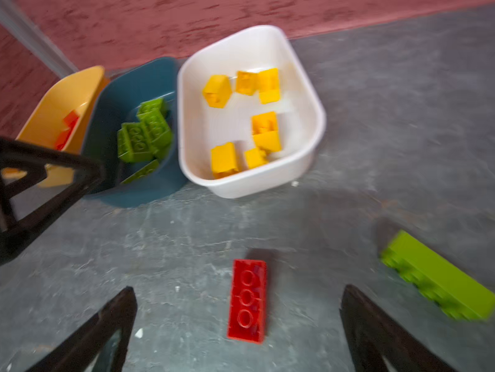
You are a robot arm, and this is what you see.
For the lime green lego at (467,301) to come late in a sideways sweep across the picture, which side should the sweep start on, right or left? Left
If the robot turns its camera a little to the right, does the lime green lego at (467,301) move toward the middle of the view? Yes
